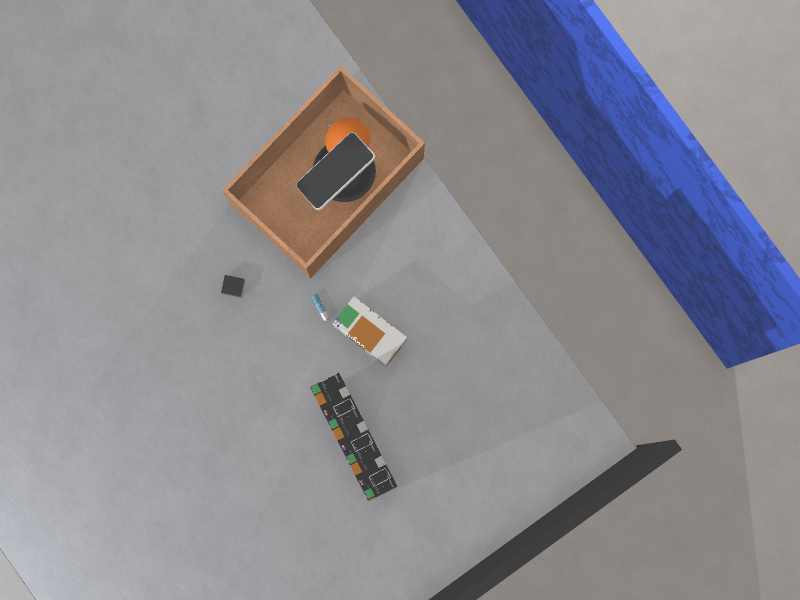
Input: The spot at pixel (606, 216) closer than the block at pixel (233, 286)?
(a) Yes (b) No
Output: b
Input: 8 m — is the phone at pixel (335, 171) closer than that to the camera?
(a) No (b) Yes
Output: b
Input: Figure out the depth difference between the spot at pixel (405, 116) and the closer box at pixel (369, 331)
(a) 1.66 m (b) 3.03 m (c) 0.91 m
Output: c
Input: I want to know how far the spot at pixel (383, 476) is from the phone at pixel (335, 171).
(a) 0.57 m (b) 1.12 m
Output: a
